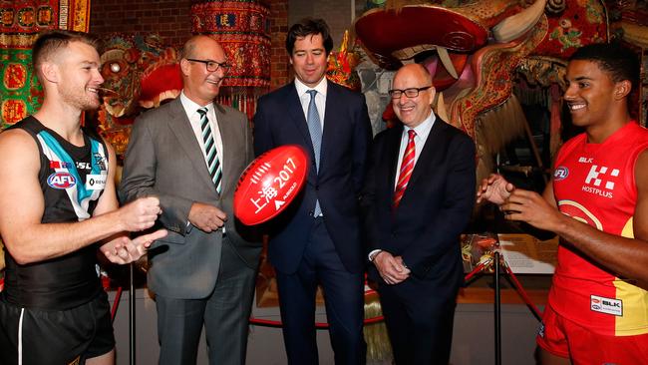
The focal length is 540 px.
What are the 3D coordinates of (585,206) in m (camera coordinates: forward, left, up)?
(1.81, -0.87, -0.08)

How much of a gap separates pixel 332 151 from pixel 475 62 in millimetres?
1695

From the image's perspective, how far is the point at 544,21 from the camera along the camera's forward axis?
358 cm

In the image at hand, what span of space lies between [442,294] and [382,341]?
113cm

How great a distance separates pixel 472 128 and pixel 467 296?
109 cm

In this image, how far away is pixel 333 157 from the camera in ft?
7.64

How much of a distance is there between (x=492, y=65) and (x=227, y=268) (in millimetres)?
2263

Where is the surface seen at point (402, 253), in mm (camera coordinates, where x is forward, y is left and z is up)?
(2227, -322, -293)

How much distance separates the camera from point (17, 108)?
3203 mm

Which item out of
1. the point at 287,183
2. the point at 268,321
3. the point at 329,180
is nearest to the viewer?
the point at 287,183

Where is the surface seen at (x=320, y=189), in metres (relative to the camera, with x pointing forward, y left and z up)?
(2.31, 0.01, -0.03)

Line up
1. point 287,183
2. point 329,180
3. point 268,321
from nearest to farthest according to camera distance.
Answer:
1. point 287,183
2. point 329,180
3. point 268,321

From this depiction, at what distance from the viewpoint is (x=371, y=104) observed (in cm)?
380

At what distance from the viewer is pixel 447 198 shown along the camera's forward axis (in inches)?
87.6

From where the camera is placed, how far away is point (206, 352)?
10.5ft

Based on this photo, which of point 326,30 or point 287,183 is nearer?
point 287,183

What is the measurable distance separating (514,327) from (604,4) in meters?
2.20

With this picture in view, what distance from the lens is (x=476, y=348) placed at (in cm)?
326

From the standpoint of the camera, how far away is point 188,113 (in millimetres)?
2312

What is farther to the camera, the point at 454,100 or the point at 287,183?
the point at 454,100

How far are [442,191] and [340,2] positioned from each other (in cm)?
438

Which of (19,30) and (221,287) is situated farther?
(19,30)

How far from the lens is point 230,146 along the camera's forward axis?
232 centimetres
